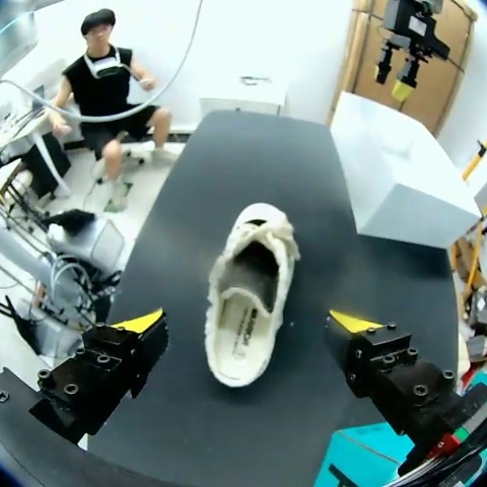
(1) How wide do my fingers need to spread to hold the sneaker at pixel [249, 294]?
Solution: 8.2 cm
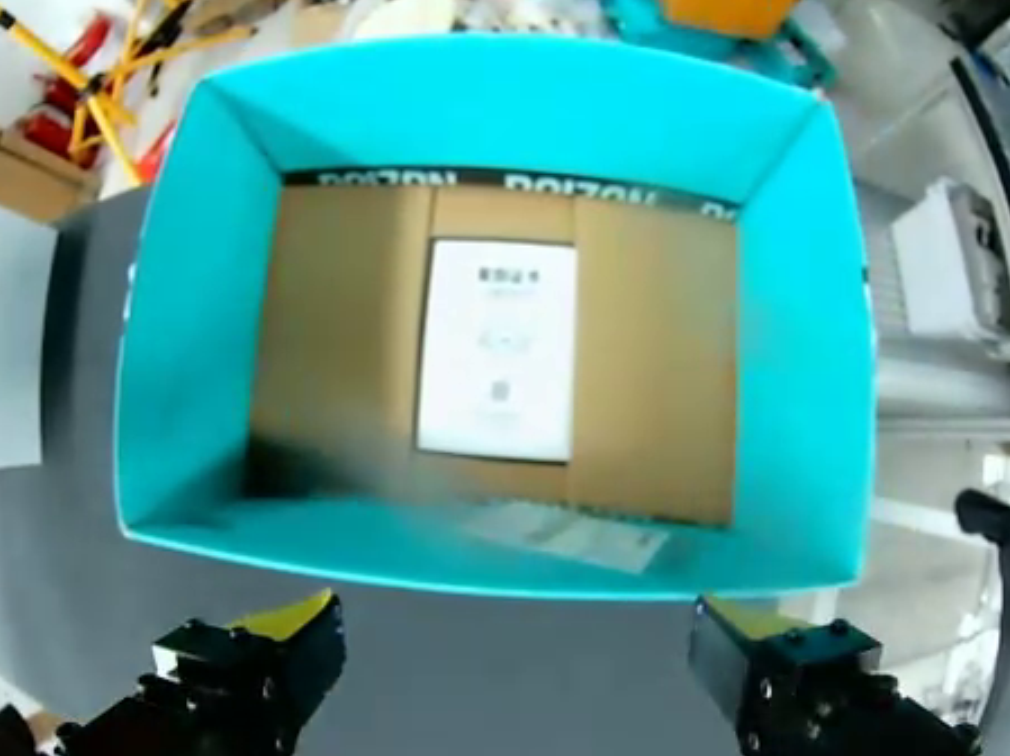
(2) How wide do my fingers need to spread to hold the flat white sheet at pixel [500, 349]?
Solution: 11.1 cm
